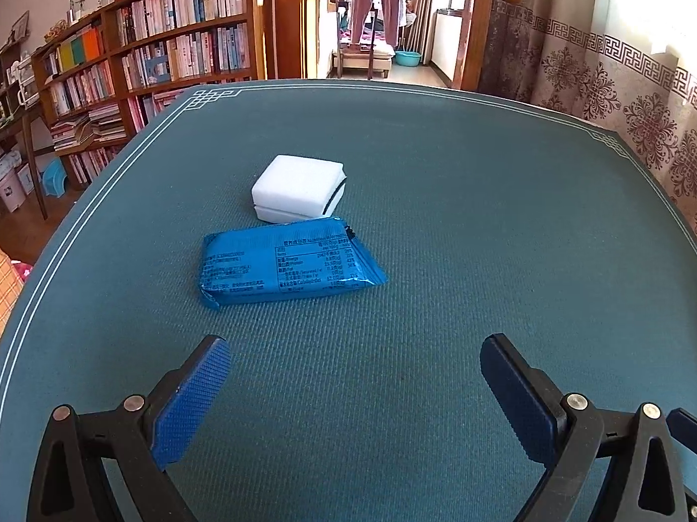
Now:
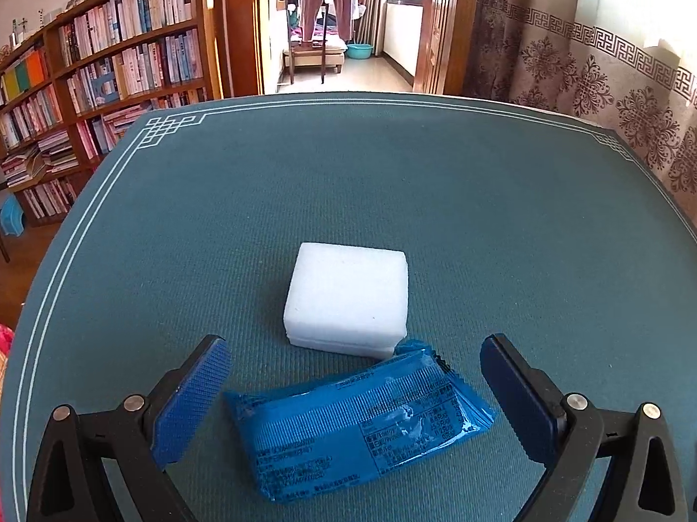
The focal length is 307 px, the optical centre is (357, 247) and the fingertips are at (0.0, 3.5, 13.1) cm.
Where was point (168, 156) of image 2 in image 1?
[206, 121]
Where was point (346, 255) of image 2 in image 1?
[302, 163]
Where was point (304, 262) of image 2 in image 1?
[273, 165]
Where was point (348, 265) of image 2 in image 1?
[301, 167]
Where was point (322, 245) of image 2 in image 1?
[289, 157]
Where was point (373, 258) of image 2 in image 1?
[319, 164]
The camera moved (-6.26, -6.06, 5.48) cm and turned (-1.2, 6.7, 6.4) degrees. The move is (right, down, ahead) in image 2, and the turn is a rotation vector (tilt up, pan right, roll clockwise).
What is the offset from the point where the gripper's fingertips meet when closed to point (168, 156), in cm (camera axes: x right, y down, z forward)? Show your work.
Same point in image 1: (206, 121)
Lens distortion: too large to triangulate
Depth ≈ 24.4 cm
Right of the camera ≈ -18.1 cm
Down from the camera ≈ -8.8 cm
Offset = (right, down, depth) − fingertips = (-18.1, -8.8, 24.4) − (0.0, 3.5, 13.1) = (-18.1, -12.3, 11.3) cm
Between the fingers? no
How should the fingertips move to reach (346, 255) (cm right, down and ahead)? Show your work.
Same point in image 1: (302, 163)
Lens distortion: small
Without the rotation = (302, 163) rotated by (1.2, -6.7, -6.4) degrees = (254, 162)
Shift in y = 162 − 255 = -93 px
Pixels from centre = 162 − 247 = -85 px
Depth = (focal length × move down − pixels from centre × move ahead) ÷ shift = (307 × (-6.06) − (-85) × 5.48) ÷ (-93) = (-1860.42 − (-465.8)) ÷ (-93) = -1394.62 ÷ (-93) = 15.0 cm
Right of the camera = (x − centre x) × depth ÷ focal length = (346 − 357) × 15.0 ÷ 307 = -0.5 cm
Down from the camera = (y − centre y) × depth ÷ focal length = (255 − 247) × 15.0 ÷ 307 = 0.4 cm
Offset = (right, down, depth) − fingertips = (-0.5, 0.4, 15.0) − (0.0, 3.5, 13.1) = (-0.5, -3.1, 1.9) cm
Between the fingers? no
